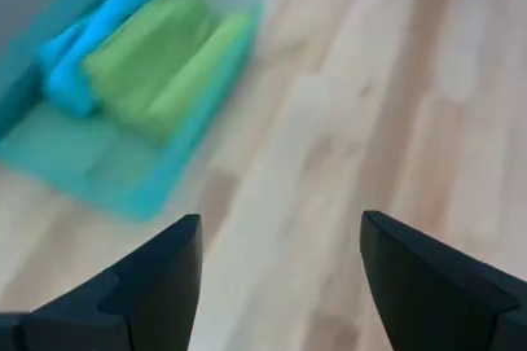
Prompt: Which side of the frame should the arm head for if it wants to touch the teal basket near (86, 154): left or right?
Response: Left

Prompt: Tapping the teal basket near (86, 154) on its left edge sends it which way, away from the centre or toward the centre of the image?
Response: Toward the centre

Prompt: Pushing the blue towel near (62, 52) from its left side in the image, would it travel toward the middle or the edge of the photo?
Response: The middle

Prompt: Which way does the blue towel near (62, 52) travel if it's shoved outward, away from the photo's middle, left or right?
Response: Left

